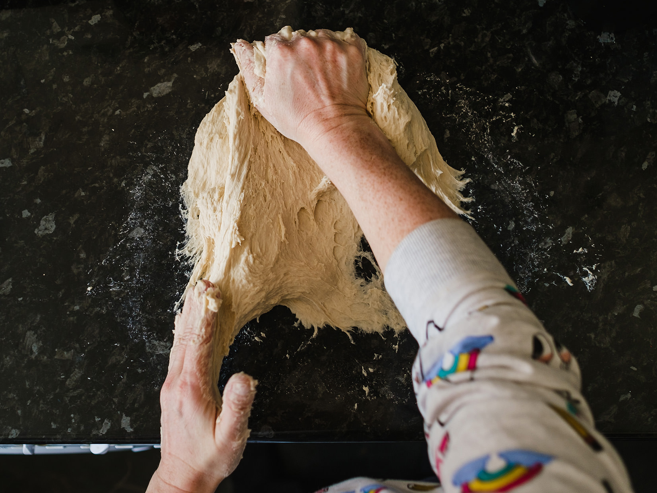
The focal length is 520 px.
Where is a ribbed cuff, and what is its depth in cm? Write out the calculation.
Pixel: (438, 269)
Opposite edges: (392, 298), (481, 241)
Apparent size = √((481 − 392)² + (298 − 241)²) = 106 px
Real size ≈ 9.0 cm
Distance from the camera = focal length × real size / apparent size = 520 × 9.0 / 106 = 44.2 cm
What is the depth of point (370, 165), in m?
0.546
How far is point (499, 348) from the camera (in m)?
0.383
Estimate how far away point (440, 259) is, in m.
0.434
